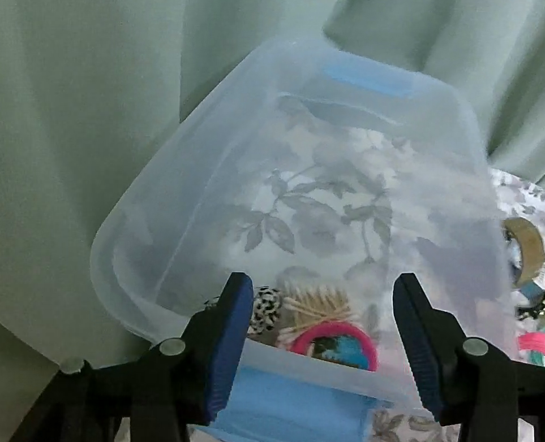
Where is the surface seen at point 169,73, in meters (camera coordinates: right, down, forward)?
(-0.096, -0.130, 0.284)

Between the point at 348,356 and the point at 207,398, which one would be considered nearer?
the point at 207,398

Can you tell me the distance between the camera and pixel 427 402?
0.240ft

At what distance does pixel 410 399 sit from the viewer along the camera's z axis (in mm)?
118

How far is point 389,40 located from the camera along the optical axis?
1.247ft

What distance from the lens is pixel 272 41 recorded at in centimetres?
29.9

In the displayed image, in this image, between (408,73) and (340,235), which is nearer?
(408,73)

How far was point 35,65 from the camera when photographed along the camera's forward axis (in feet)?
0.517

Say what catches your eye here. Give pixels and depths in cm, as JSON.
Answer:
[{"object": "box", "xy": [187, 211], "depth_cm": 22.4}]

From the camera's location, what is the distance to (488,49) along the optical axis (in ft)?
1.065

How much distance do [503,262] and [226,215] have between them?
0.892ft

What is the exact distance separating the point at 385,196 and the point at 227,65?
0.821 feet

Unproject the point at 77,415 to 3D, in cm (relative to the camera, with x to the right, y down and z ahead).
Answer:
(-4.6, 4.5, 6.1)

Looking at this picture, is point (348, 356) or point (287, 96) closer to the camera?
point (348, 356)

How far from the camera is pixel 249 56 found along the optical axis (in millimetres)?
276

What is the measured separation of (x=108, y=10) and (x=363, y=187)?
1.111 ft

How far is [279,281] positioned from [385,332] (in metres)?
0.110

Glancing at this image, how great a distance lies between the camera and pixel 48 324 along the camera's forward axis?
19.6cm
